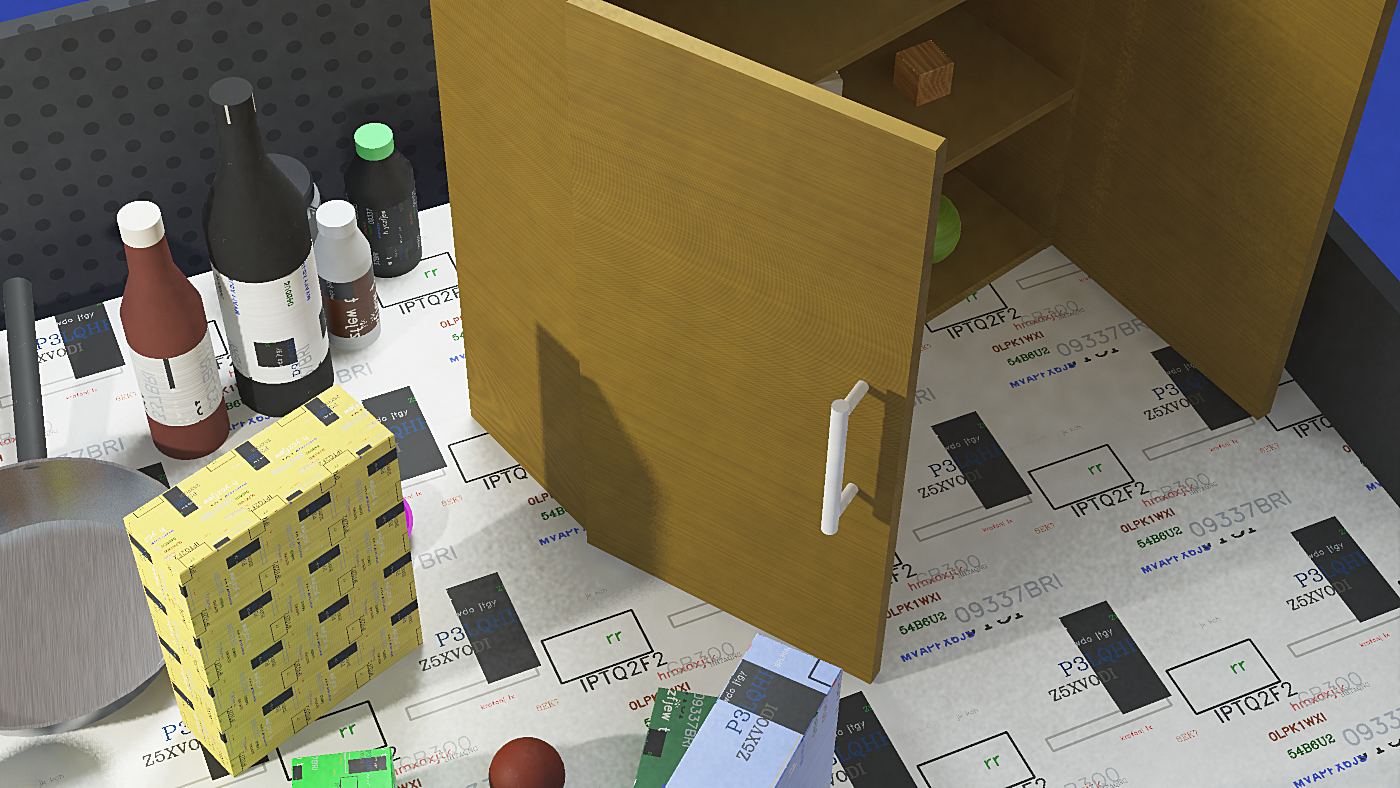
deeper of the spot at (411, 333) and the spot at (666, 15) ... The spot at (411, 333).
measured depth of the bottle at (263, 265) ... 1.61 metres.
the cube at (923, 73) camera distance ... 1.70 metres.
